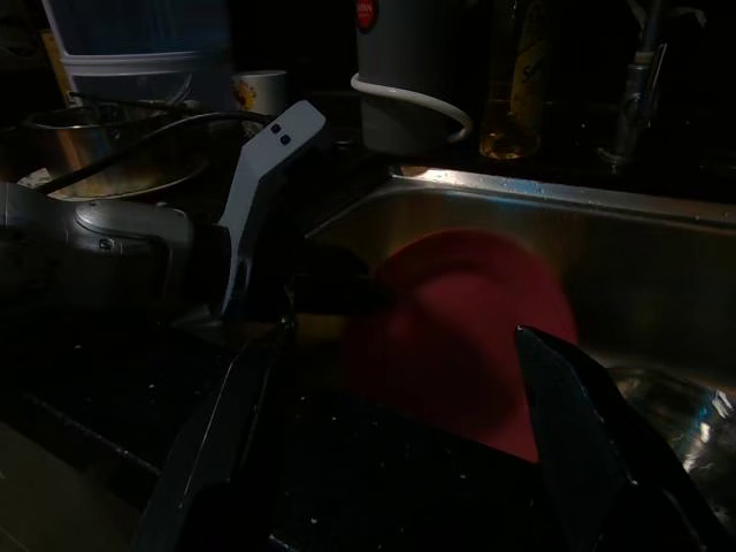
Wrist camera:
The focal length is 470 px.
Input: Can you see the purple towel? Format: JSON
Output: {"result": false}
Input: is the spot at column 566, row 252 behind the spot at column 259, row 392 depth-wise
Format: JSON
Output: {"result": true}
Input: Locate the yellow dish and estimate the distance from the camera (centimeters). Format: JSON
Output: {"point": null, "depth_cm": null}
Input: Give me the depth of the red plate. Give it in centimeters. A rough figure will do. Format: JSON
Output: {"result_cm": 35}
